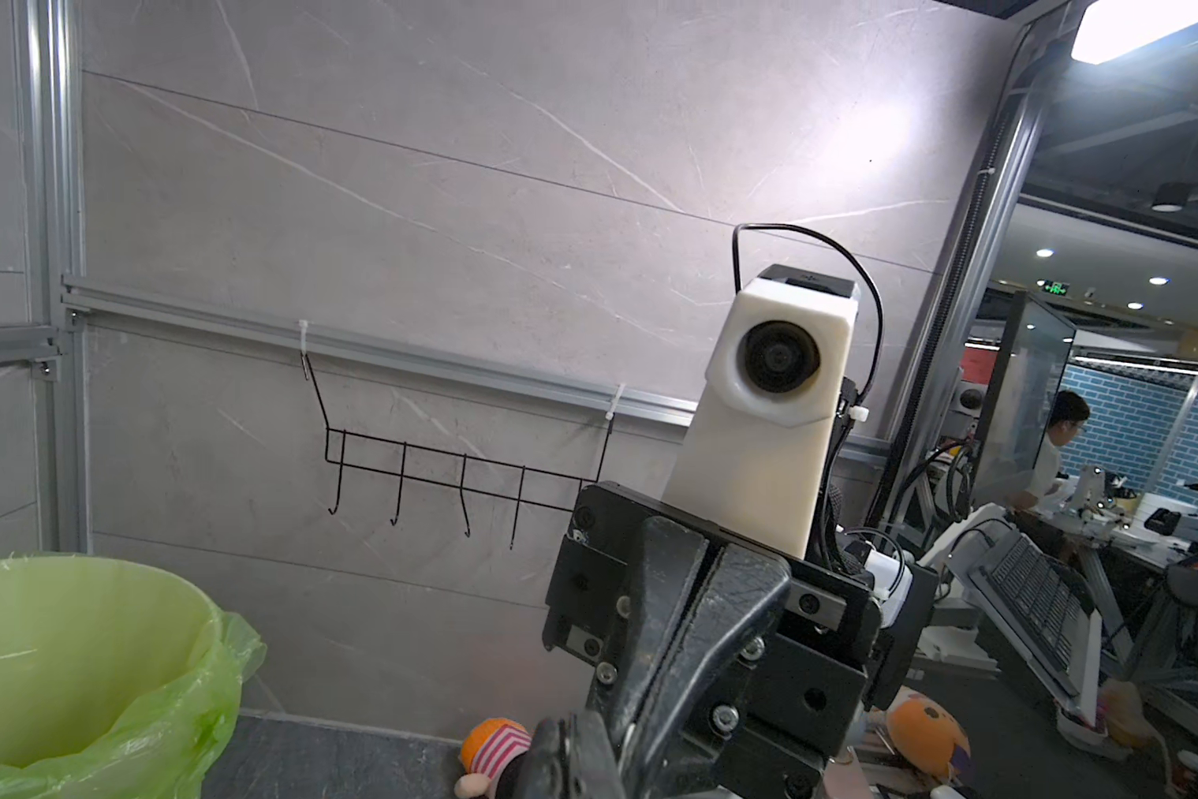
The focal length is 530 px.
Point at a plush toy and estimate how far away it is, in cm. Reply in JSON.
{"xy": [929, 737], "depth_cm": 83.9}
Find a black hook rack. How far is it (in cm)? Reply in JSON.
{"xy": [408, 448], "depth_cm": 68.2}
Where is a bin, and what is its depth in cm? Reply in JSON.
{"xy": [25, 692], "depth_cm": 41.9}
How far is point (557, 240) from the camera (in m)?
0.63
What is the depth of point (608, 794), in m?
0.07
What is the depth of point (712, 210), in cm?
62.3
